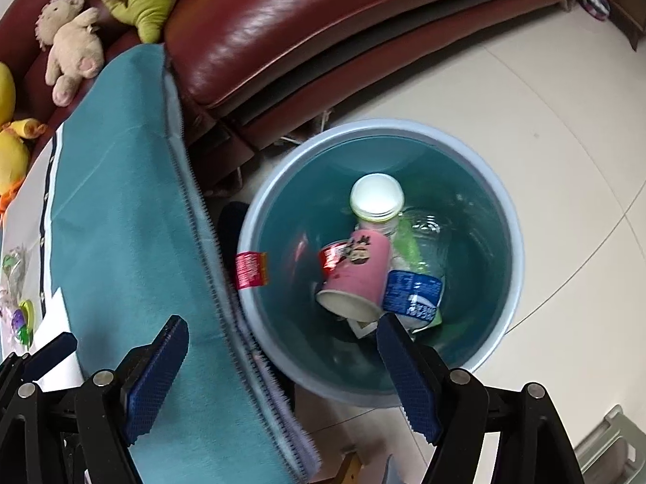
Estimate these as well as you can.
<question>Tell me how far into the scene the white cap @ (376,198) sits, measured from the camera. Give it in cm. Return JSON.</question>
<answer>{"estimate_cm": 28.4}</answer>
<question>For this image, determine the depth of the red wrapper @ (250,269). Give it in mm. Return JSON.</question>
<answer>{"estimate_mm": 249}</answer>
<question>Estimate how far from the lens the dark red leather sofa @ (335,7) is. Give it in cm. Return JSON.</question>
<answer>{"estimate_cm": 37.1}</answer>
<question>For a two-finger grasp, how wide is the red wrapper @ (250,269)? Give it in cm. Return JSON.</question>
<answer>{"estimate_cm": 2.7}</answer>
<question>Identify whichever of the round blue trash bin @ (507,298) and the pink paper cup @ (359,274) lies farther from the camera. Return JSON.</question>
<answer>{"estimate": "pink paper cup"}</answer>
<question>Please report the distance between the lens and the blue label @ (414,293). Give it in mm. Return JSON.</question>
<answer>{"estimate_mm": 274}</answer>
